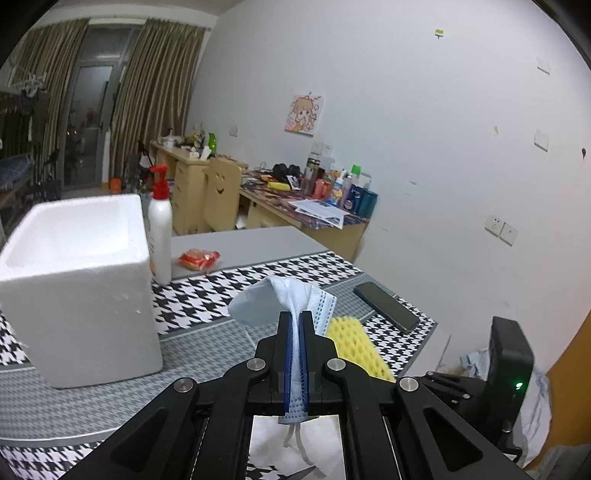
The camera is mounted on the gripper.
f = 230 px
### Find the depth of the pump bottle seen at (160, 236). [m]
Approx. 0.319 meters

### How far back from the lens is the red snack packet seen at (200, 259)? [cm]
Approx. 42.4 centimeters

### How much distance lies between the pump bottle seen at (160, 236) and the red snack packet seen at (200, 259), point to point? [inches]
Approx. 4.6 inches

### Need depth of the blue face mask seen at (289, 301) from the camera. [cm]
Approx. 11.9 centimeters

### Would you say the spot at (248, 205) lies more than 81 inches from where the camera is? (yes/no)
No

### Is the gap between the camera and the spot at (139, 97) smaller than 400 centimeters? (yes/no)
Yes

